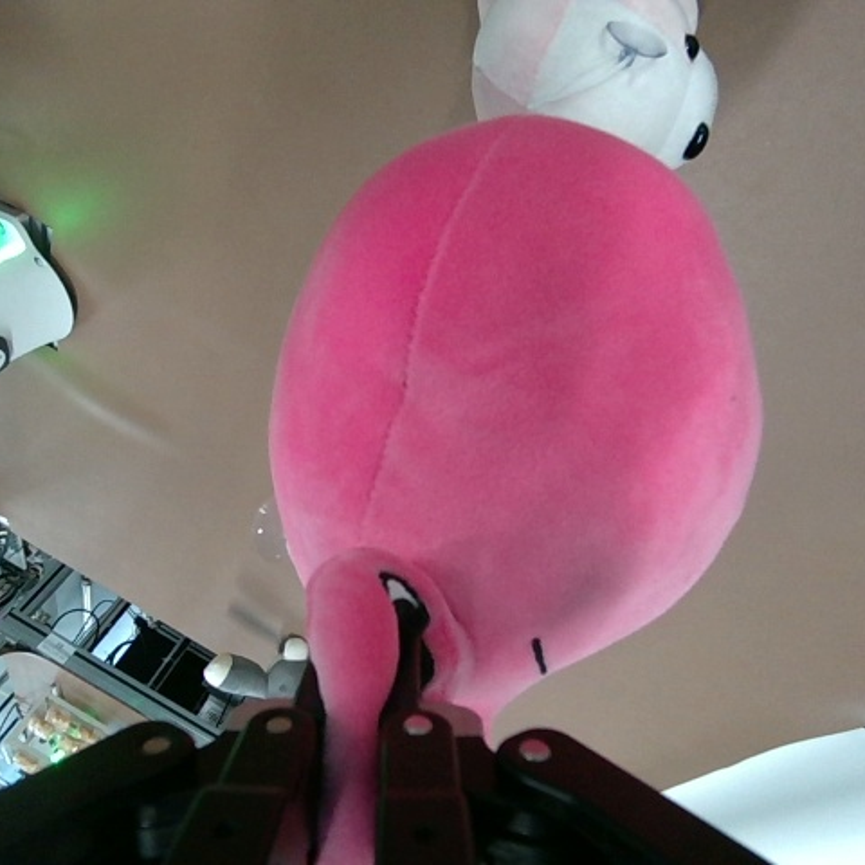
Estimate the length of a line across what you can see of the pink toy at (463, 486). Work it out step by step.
True size ≈ 11.9 cm
Edge pixels: (279, 509), (755, 450)
Size in the image = √((755 - 279)² + (509 - 450)²) = 480 px
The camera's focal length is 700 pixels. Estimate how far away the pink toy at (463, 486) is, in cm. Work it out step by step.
Depth = focal length · true size / size in the image = 700 · 11.9 / 480 = 17.4 cm
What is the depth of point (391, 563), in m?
0.146
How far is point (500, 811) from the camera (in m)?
0.107
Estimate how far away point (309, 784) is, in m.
0.115
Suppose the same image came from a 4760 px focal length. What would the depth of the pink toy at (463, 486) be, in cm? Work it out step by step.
Depth = focal length · true size / size in the image = 4760 · 11.9 / 480 = 118.0 cm
